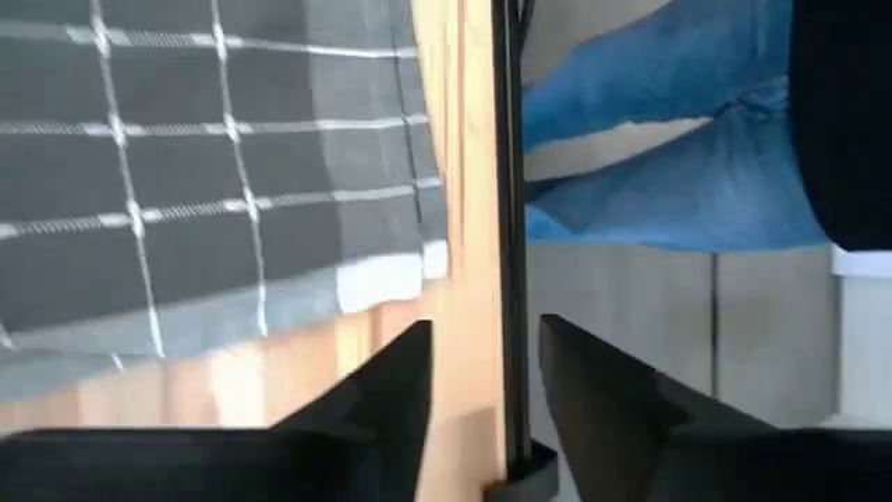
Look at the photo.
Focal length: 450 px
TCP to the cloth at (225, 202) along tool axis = 6.9cm
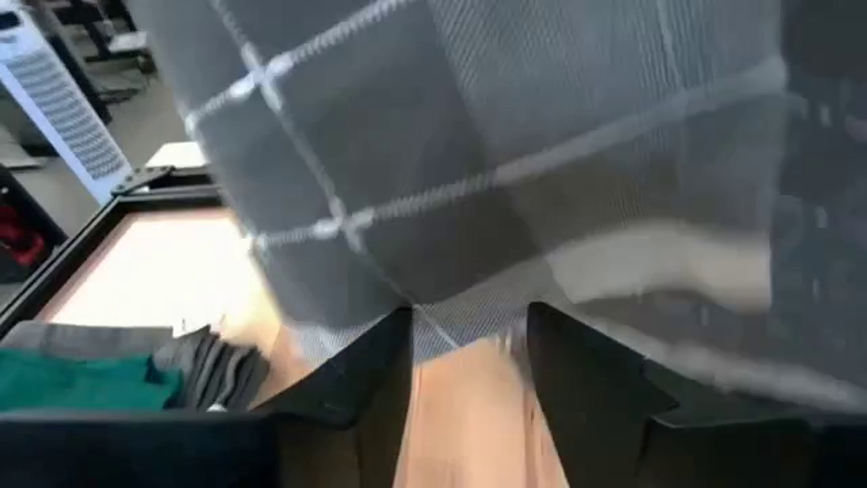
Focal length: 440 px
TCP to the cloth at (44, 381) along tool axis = 18.7cm
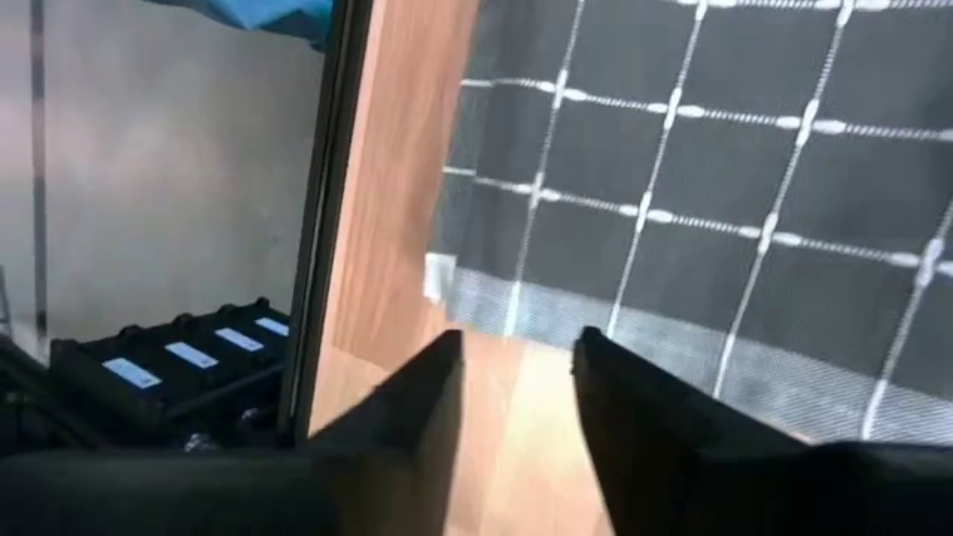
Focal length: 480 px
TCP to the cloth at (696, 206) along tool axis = 5.5cm
